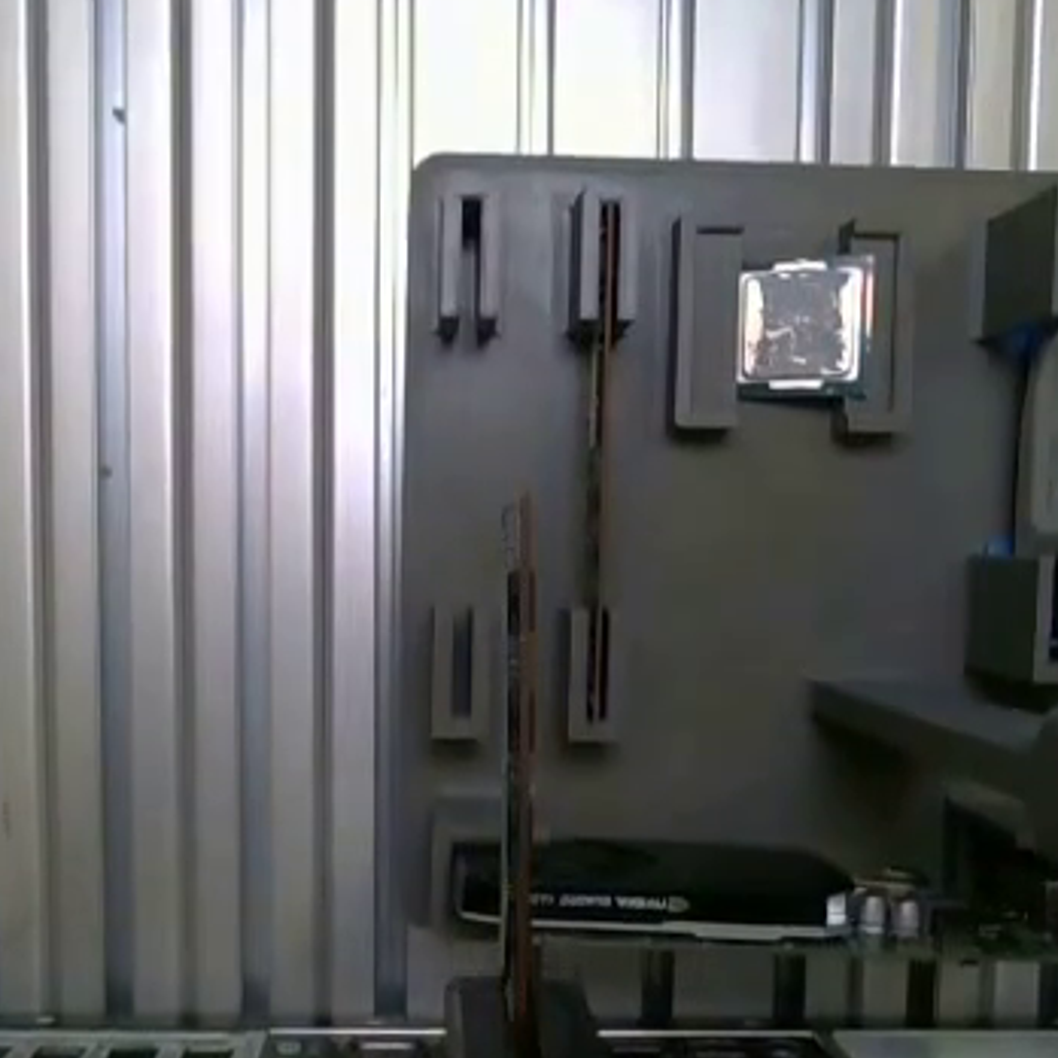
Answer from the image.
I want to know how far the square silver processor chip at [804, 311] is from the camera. 32.1 centimetres
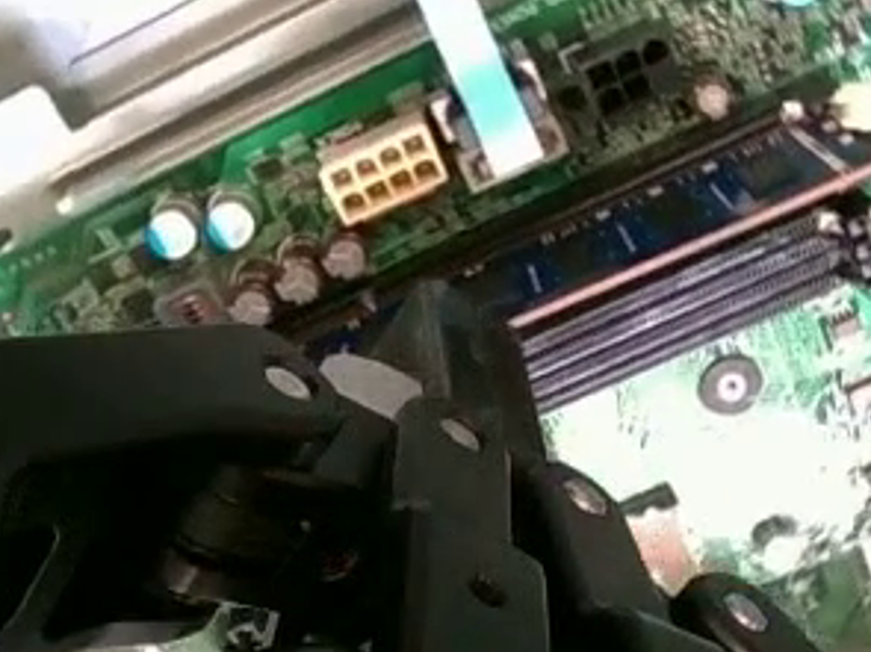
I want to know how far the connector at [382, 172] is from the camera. 18.3 centimetres
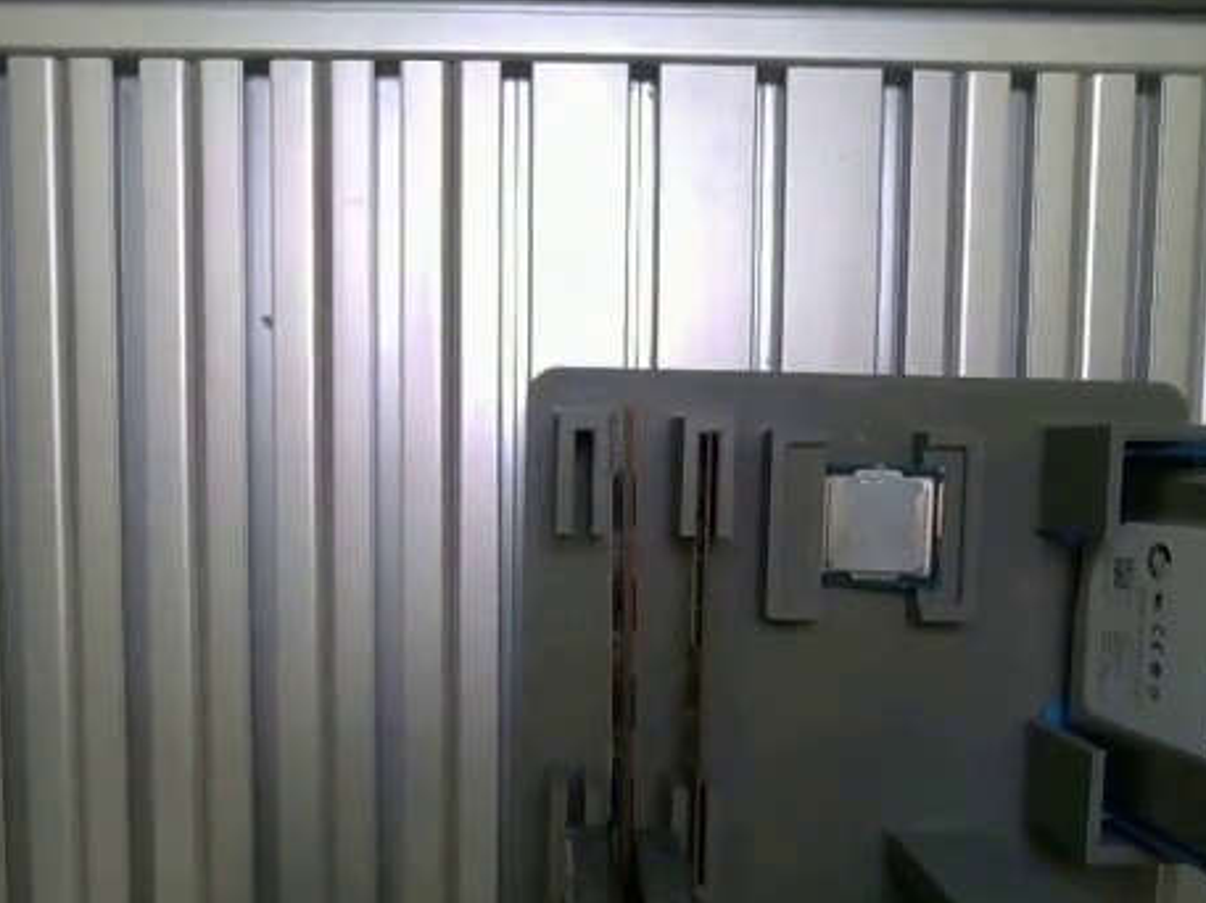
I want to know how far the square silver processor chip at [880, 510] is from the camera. 31.2 centimetres
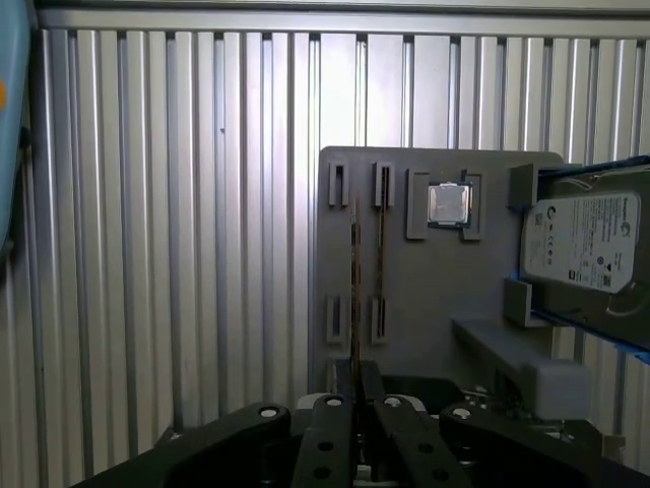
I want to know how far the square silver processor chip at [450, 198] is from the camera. 32.4 centimetres
